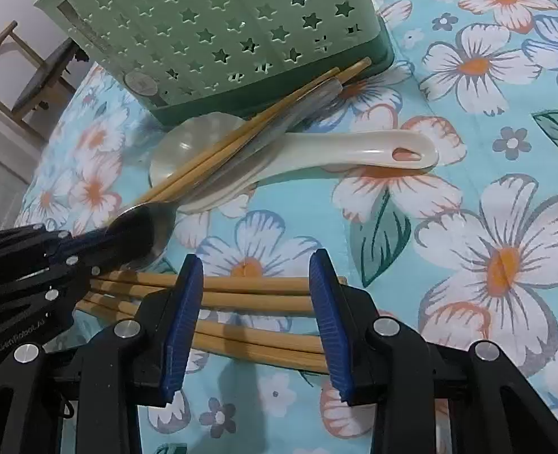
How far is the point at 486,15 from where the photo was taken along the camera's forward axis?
15.2cm

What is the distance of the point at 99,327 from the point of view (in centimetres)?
18.8

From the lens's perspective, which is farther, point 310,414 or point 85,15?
point 85,15

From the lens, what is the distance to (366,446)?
10.6cm

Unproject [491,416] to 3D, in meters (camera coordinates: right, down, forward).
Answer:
(0.043, 0.040, 0.053)

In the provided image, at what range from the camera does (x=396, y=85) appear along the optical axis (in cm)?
17.0

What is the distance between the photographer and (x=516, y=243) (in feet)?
0.37

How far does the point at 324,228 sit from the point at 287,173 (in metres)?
0.04

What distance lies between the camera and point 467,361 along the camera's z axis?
0.07 m

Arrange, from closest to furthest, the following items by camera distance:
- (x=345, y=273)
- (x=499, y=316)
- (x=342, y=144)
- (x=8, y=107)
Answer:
1. (x=499, y=316)
2. (x=345, y=273)
3. (x=342, y=144)
4. (x=8, y=107)

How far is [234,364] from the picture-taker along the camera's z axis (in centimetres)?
14.4

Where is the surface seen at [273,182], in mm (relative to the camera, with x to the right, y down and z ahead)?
(-3, -23, 179)

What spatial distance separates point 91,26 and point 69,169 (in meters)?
0.16

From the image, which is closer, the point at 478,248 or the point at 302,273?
the point at 478,248

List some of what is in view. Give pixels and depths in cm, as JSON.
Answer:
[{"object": "tabletop", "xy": [539, 143], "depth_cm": 11.9}]

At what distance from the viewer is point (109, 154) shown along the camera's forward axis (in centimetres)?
25.2

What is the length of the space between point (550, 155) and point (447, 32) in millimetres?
99

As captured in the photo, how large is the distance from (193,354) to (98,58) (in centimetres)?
18.5
